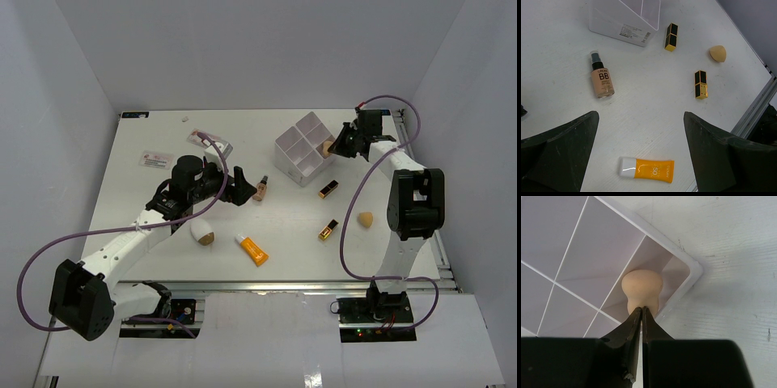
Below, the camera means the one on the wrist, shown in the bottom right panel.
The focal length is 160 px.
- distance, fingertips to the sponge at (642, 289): 1 in
